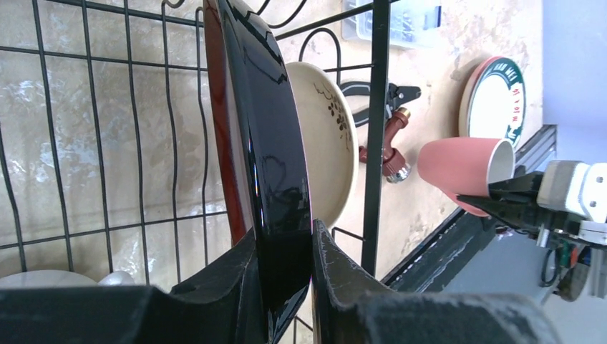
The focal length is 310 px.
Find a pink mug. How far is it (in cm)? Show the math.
Pixel: (462, 163)
Edges: (446, 194), (482, 138)
Size in pixels = sqrt((482 - 446)^2 + (194 - 138)^2) = 67 px
Real size ≈ 8.7 cm
Distance = focal length * real size / size in pixels = 310 * 8.7 / 67 = 40.3 cm
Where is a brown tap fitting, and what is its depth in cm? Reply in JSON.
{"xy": [397, 168], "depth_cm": 42.2}
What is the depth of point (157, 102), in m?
0.272
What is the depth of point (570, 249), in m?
1.010
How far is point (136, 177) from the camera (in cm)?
27.2
